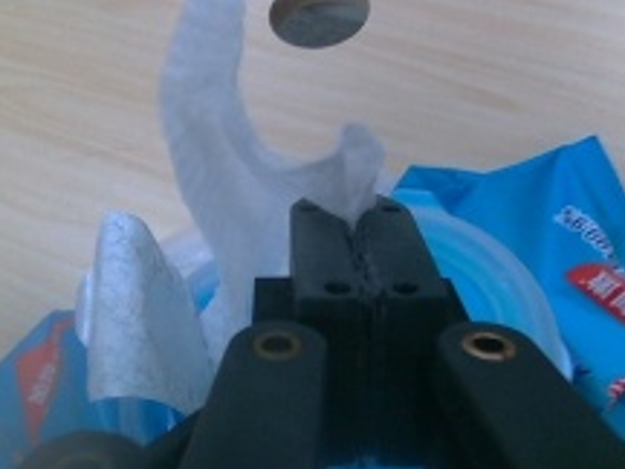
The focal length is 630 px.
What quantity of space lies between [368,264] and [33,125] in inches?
10.07

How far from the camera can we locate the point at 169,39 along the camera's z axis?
1.018ft

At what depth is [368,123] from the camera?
10.70 inches

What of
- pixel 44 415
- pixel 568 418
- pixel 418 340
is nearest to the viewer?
pixel 568 418

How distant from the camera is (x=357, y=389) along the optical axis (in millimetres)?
84

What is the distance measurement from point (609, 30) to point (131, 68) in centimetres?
22.2

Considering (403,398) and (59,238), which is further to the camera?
(59,238)

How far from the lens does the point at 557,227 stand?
0.196 metres

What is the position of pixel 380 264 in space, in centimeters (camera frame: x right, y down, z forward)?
(0.9, 0.4, 8.9)

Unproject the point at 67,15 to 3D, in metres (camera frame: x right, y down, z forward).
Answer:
(-0.131, -0.117, 0.327)

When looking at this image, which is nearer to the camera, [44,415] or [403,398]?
[403,398]

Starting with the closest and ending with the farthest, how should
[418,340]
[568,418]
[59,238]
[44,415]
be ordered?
[568,418], [418,340], [44,415], [59,238]

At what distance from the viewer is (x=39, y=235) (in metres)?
0.267

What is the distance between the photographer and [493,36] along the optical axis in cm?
28.5

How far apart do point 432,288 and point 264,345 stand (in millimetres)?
24

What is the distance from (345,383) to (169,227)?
190mm

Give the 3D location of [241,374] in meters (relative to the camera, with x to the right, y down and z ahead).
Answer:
(-0.007, 0.015, 0.066)

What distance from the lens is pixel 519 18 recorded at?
28.8cm

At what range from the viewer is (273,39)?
302 millimetres

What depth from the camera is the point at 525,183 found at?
204mm

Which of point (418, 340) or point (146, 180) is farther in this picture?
point (146, 180)

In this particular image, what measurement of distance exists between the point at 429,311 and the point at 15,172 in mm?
257
